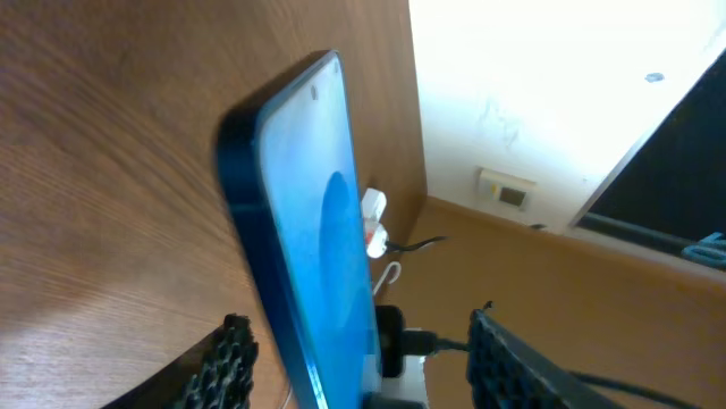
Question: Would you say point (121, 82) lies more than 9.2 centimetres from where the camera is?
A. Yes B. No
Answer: A

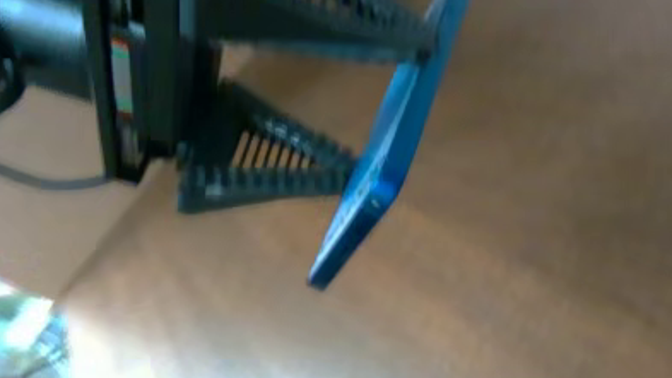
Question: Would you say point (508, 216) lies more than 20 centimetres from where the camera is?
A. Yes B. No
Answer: A

